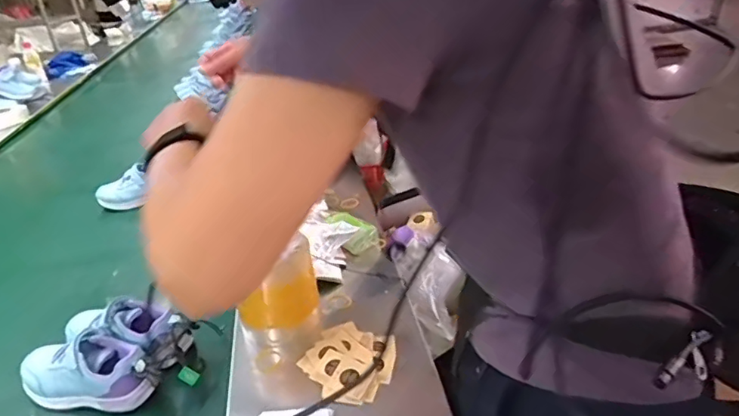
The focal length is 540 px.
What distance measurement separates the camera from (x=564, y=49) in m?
0.32

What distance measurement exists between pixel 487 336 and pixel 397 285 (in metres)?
0.29

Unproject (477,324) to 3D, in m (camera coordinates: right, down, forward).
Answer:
(0.101, 0.109, 0.510)

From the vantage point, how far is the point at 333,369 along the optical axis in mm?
625

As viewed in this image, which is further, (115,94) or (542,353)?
(115,94)

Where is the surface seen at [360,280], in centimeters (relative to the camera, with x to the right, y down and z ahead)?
(-1.3, 10.2, 75.3)

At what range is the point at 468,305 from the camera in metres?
0.53

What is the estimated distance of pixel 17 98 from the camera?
1.80 meters

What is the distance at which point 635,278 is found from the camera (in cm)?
39.9

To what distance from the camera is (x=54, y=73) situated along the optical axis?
2218 millimetres

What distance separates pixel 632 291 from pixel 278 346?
430 mm

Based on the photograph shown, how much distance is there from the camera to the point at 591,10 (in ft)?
1.02

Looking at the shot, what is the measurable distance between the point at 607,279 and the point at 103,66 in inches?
100.93

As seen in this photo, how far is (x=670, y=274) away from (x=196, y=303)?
0.35m

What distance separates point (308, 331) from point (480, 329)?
261 millimetres

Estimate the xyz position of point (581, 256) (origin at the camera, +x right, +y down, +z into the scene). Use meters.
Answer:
(0.150, 0.034, 0.384)

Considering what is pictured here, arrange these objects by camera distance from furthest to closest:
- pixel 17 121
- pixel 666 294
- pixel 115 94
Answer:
pixel 115 94
pixel 17 121
pixel 666 294

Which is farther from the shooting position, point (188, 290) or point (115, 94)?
point (115, 94)

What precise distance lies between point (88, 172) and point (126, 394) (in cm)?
89.8

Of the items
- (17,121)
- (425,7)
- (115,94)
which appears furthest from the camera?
(115,94)

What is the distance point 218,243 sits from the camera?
32.5 cm

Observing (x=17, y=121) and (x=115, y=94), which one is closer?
(x=17, y=121)

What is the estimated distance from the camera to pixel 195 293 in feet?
1.07
